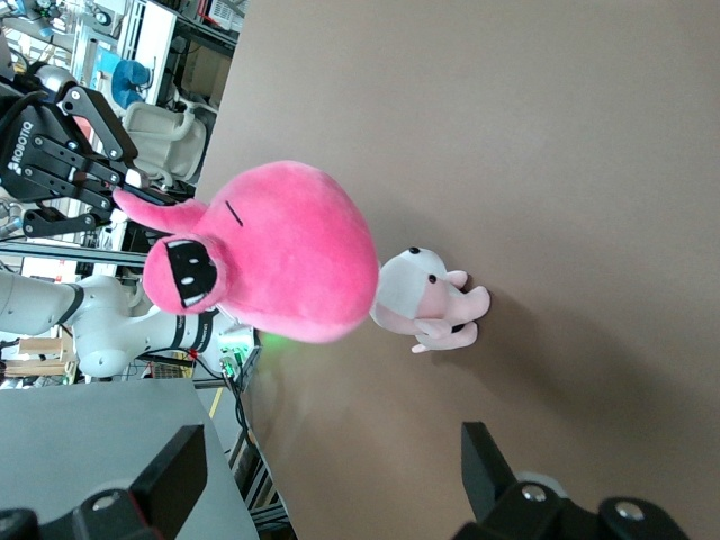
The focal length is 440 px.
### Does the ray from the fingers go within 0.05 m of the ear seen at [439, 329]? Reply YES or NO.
NO.

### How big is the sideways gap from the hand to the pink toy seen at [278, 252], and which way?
Left: 3.0 cm.

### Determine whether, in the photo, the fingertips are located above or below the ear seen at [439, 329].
Below.

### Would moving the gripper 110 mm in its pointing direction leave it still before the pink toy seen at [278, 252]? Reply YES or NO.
NO.

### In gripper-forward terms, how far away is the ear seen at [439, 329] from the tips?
35.1 cm.

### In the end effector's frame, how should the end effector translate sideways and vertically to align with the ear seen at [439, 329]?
Right: 10.5 cm; down: 5.0 cm.

